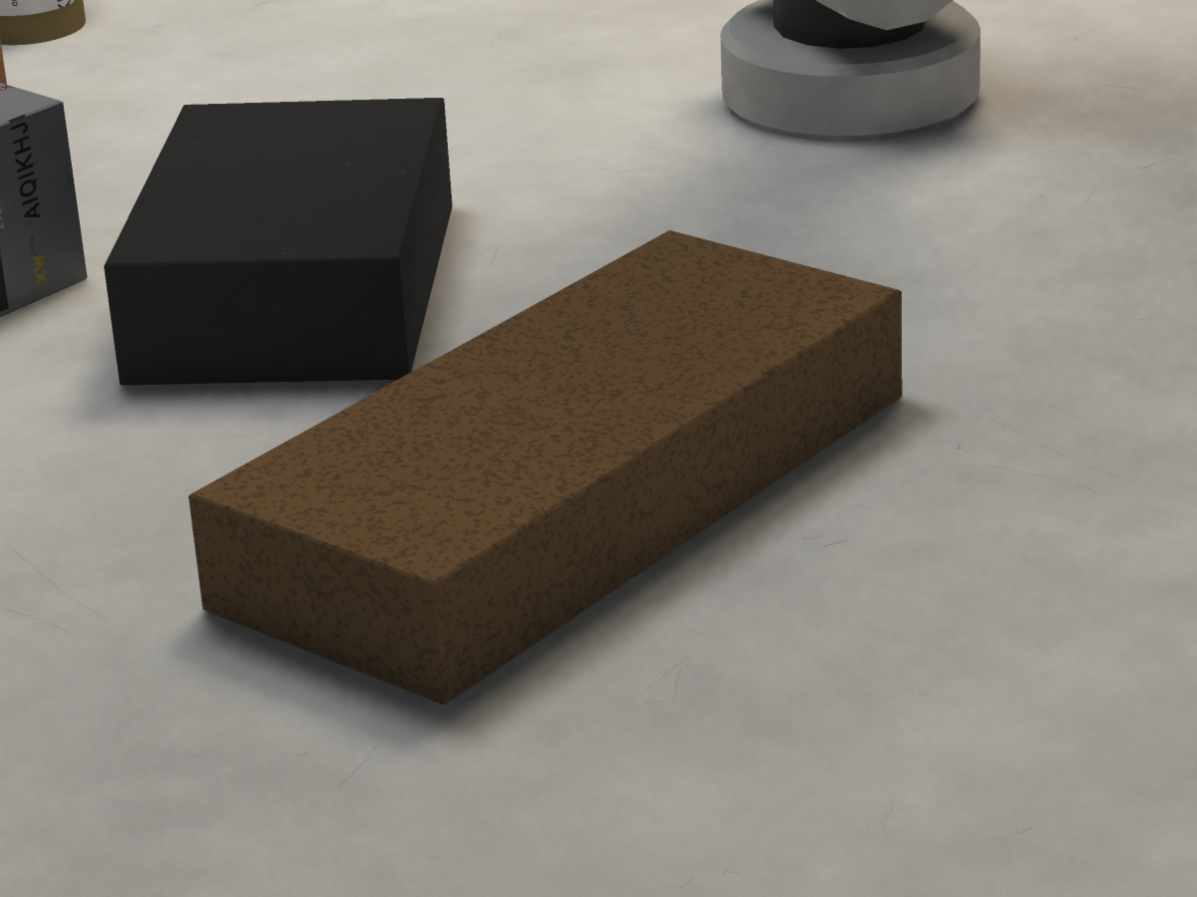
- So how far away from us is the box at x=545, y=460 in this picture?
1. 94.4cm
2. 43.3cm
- 1.
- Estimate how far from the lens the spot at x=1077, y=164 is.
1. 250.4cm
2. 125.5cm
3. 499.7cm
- 2.
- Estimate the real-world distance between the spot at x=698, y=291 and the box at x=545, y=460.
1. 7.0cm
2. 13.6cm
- 2.
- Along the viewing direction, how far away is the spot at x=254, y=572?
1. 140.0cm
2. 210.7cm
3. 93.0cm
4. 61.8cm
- 3.
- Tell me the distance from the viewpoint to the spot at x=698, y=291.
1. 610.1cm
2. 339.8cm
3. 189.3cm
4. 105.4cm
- 4.
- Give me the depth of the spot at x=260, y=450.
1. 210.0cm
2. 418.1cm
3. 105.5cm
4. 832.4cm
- 3.
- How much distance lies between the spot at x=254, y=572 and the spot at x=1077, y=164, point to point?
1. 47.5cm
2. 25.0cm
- 1.
